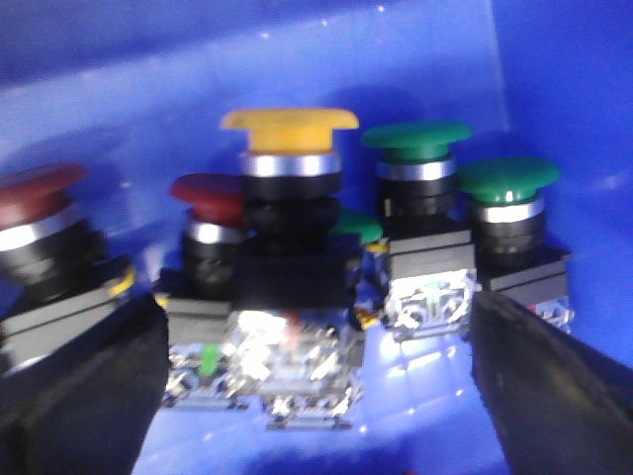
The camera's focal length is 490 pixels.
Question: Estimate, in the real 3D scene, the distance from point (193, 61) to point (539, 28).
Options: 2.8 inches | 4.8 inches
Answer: 4.8 inches

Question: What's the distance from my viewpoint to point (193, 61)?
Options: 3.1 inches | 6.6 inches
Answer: 6.6 inches

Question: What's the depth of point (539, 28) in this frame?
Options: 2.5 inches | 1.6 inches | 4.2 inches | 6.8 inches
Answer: 6.8 inches

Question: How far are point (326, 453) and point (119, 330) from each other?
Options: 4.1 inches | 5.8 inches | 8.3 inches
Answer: 5.8 inches

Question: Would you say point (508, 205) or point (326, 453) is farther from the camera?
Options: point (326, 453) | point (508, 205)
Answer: point (326, 453)

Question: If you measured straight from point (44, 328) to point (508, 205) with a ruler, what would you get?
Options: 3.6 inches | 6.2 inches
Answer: 6.2 inches

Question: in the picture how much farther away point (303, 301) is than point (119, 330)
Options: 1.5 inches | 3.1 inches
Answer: 1.5 inches

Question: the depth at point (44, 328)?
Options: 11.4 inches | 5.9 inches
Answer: 5.9 inches

